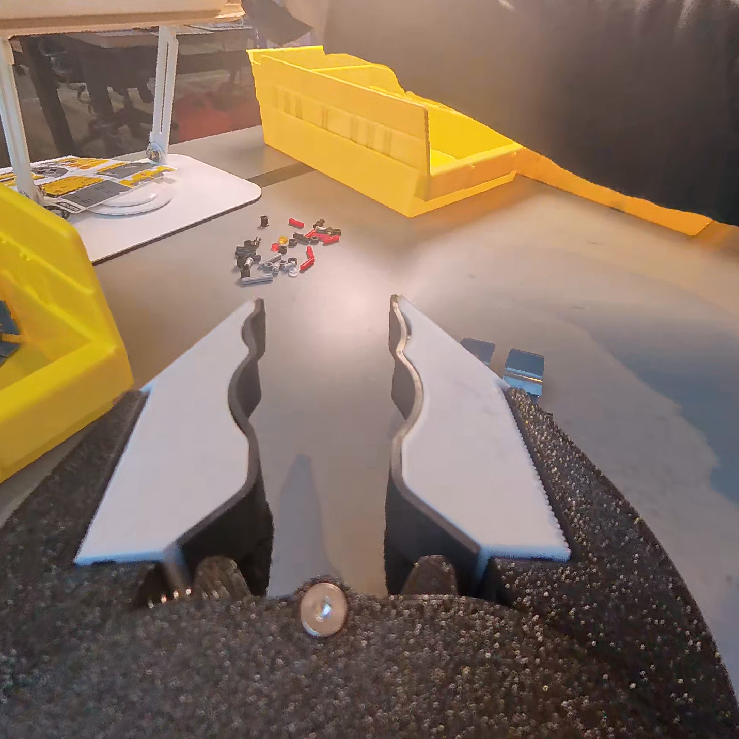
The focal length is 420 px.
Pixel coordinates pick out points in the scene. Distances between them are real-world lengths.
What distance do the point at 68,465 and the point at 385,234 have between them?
13.99 inches

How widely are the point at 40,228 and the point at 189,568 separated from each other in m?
0.170

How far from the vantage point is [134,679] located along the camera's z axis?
0.046 meters

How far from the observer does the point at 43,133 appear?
208.3 cm

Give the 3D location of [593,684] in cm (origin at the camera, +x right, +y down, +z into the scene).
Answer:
(2.4, 3.4, 5.1)

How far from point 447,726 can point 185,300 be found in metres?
0.292

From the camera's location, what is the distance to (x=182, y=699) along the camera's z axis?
4.5 centimetres

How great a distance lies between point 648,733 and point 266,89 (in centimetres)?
57.9

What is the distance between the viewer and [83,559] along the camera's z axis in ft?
0.196

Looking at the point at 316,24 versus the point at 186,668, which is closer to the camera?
the point at 186,668

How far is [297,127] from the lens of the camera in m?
0.461

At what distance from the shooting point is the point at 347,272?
33.5 centimetres

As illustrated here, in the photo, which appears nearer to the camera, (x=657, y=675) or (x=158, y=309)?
(x=657, y=675)

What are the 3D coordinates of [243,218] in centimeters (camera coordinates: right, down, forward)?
(-12.2, -14.8, 38.1)

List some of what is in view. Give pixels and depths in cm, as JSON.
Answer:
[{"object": "sticker sheet", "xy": [92, 177], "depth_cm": 38.1}, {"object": "grey table", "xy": [537, 333], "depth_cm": 30.8}, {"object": "yellow bin", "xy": [1, 279], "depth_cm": 20.6}]

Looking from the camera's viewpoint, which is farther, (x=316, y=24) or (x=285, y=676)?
(x=316, y=24)

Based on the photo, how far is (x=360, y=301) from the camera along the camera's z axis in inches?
12.22

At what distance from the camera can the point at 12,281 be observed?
0.200 m
